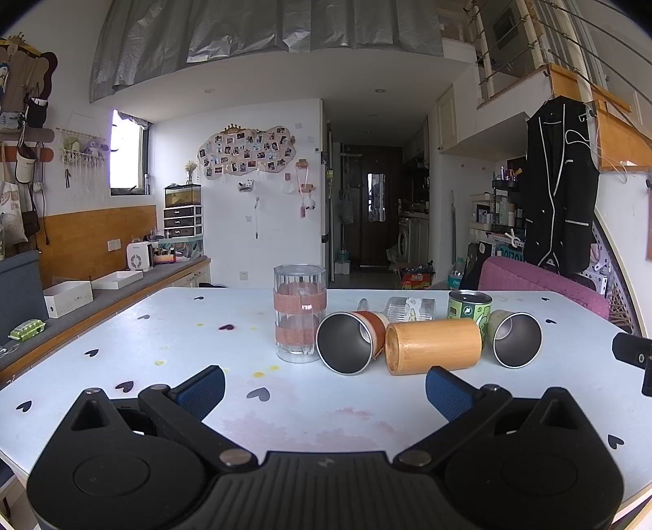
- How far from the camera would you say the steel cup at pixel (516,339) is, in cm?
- Around 38.1 cm.
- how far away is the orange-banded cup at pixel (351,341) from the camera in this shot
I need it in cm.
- Around 38.5 cm.
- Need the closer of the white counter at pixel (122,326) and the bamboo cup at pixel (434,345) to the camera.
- The bamboo cup, it seems.
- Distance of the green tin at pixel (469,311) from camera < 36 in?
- Yes
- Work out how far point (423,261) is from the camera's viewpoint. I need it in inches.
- It's roughly 125.1 in from the lens.
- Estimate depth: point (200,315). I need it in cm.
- About 60.4 cm.
